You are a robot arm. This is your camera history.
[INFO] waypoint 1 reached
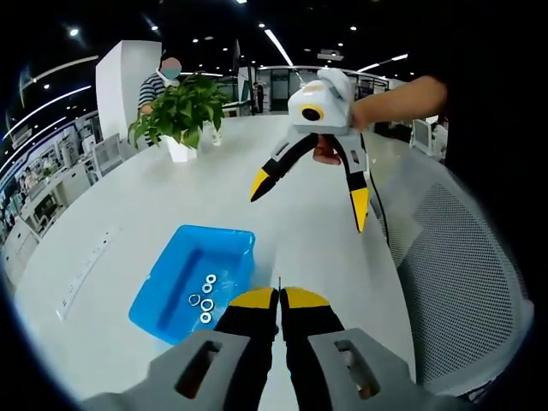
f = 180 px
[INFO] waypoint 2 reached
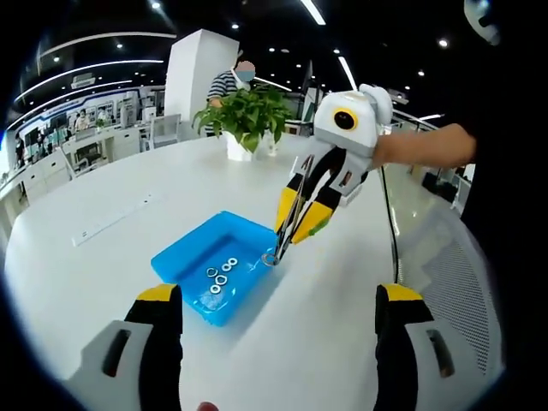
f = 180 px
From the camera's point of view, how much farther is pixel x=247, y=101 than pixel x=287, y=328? ~413 mm.
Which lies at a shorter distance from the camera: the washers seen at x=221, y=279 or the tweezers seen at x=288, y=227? The tweezers.
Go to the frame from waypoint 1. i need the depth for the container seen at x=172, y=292 ~201 mm.
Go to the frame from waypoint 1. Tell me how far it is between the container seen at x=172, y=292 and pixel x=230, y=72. ~6010 mm.
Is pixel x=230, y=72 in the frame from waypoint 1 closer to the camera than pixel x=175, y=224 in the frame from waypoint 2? Nope.
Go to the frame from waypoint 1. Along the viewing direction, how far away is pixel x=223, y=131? ~1052 mm.
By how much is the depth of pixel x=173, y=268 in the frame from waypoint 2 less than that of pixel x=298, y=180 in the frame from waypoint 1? 243 mm.
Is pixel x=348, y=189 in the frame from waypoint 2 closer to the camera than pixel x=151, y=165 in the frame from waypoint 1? Yep.
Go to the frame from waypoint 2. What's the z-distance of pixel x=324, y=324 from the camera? ~200 mm.
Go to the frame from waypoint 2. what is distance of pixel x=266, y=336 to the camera ~179 mm.
